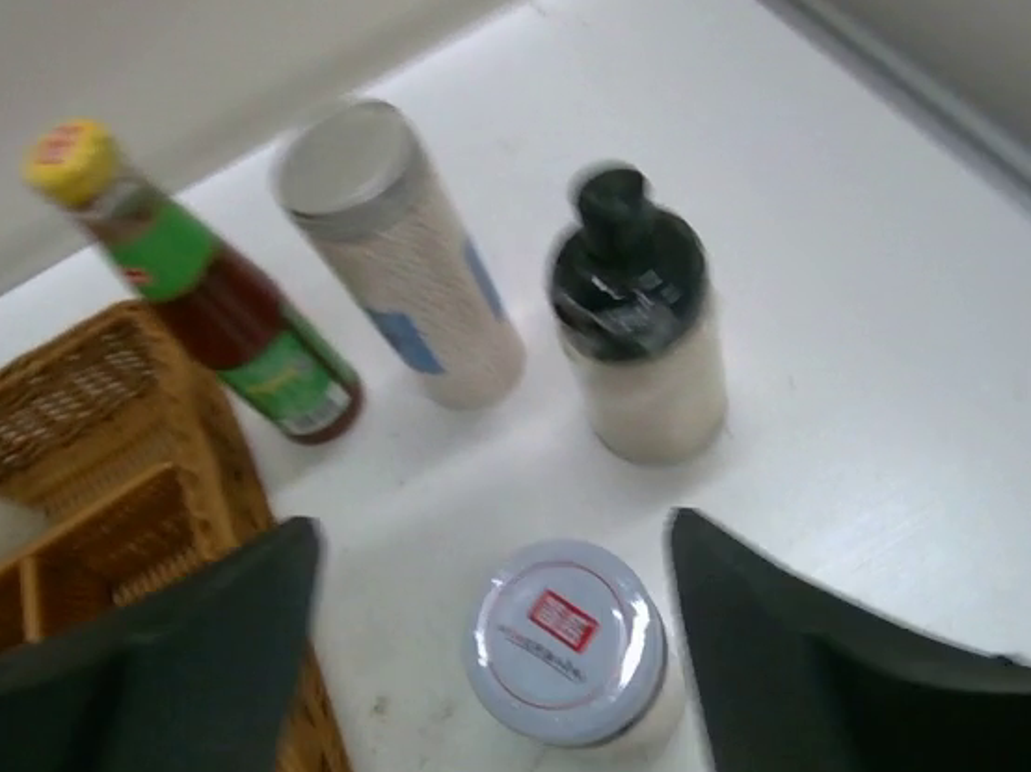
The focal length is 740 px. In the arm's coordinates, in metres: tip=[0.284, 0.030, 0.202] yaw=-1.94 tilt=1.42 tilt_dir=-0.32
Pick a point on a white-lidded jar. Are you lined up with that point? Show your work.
White-lidded jar: pixel (570, 659)
Where the gripper would land if lowered straight down: (593, 636)
Offset right in the picture ~ -0.007 m
Offset up in the picture ~ -0.006 m
Picture right, in the arm's axes = (cos(yaw), sin(yaw)) = (cos(-1.94), sin(-1.94)) = (-0.361, -0.933)
Picture up, in the arm's axes = (-sin(yaw), cos(yaw)) = (0.933, -0.361)
Move = offset right * picture right + offset up * picture up = -0.007 * (-0.361, -0.933) + (-0.006) * (0.933, -0.361) = (-0.003, 0.009) m
Target = tip + move = (0.284, 0.030) + (-0.003, 0.009) = (0.281, 0.039) m
Distance to move = sqrt((-0.003)**2 + 0.009**2) = 0.009 m
Lined up (within 0.02 m)? 0.009 < 0.02, so yes
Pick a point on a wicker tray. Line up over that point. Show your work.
Wicker tray: pixel (97, 428)
Where the gripper would land if lowered straight down: (593, 636)
Offset right in the picture ~ -0.313 m
Offset up in the picture ~ 0.174 m
Picture right, in the arm's axes = (cos(yaw), sin(yaw)) = (cos(-1.94), sin(-1.94)) = (-0.361, -0.933)
Picture up, in the arm's axes = (-sin(yaw), cos(yaw)) = (0.933, -0.361)
Move = offset right * picture right + offset up * picture up = -0.313 * (-0.361, -0.933) + 0.174 * (0.933, -0.361) = (0.275, 0.229) m
Target = tip + move = (0.284, 0.030) + (0.275, 0.229) = (0.559, 0.259) m
Distance to move = sqrt(0.275**2 + 0.229**2) = 0.358 m
Lined up already (within 0.02 m)? 0.358 >= 0.02, so no
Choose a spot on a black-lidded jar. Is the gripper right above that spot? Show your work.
Black-lidded jar: pixel (631, 289)
Where the gripper would land if lowered straight down: (593, 636)
Offset right in the picture ~ 0.026 m
Offset up in the picture ~ 0.110 m
Picture right, in the arm's axes = (cos(yaw), sin(yaw)) = (cos(-1.94), sin(-1.94)) = (-0.361, -0.933)
Picture up, in the arm's axes = (-sin(yaw), cos(yaw)) = (0.933, -0.361)
Move = offset right * picture right + offset up * picture up = 0.026 * (-0.361, -0.933) + 0.110 * (0.933, -0.361) = (0.093, -0.064) m
Target = tip + move = (0.284, 0.030) + (0.093, -0.064) = (0.377, -0.034) m
Distance to move = sqrt(0.093**2 + (-0.064)**2) = 0.113 m
Lined up (within 0.02 m)? 0.113 >= 0.02, so no
